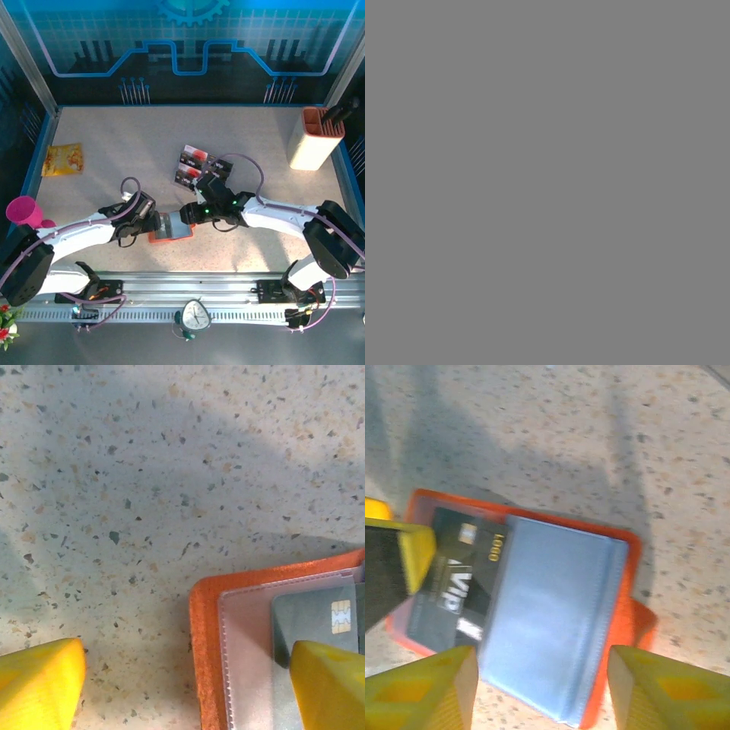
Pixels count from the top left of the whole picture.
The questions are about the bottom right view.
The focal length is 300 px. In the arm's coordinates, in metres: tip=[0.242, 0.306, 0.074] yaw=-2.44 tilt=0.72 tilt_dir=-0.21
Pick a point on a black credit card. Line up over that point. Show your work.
Black credit card: at (456, 580)
Spot straight below the gripper: (594, 633)
Offset right in the picture ≈ -0.081 m
Offset up in the picture ≈ 0.025 m
Picture right, in the arm's axes = (cos(yaw), sin(yaw)) = (cos(-2.44), sin(-2.44)) = (-0.764, -0.645)
Picture up, in the arm's axes = (-sin(yaw), cos(yaw)) = (0.645, -0.764)
Move = offset right × picture right + offset up × picture up = -0.081 × (-0.764, -0.645) + 0.025 × (0.645, -0.764) = (0.078, 0.033) m
Goal = tip + move = (0.242, 0.306) + (0.078, 0.033) = (0.320, 0.339) m
Length of the move = √(0.078² + 0.033²) = 0.085 m
Lined up already (within 0.02 m)? 0.085 ≥ 0.02, so no
